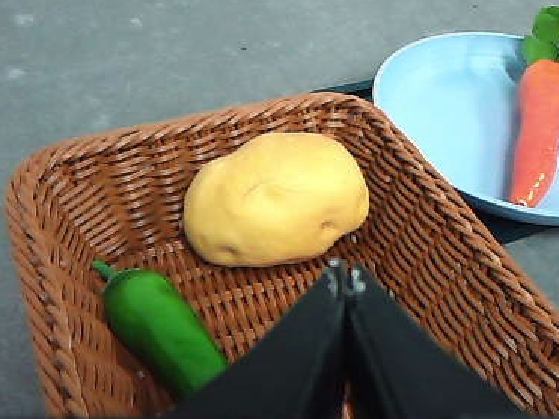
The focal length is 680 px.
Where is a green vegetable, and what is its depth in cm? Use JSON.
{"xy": [148, 314], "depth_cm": 28.7}
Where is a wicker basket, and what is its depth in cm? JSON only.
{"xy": [98, 196], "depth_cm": 34.0}
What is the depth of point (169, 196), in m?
0.360
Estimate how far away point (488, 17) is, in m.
0.618
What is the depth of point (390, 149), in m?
0.365
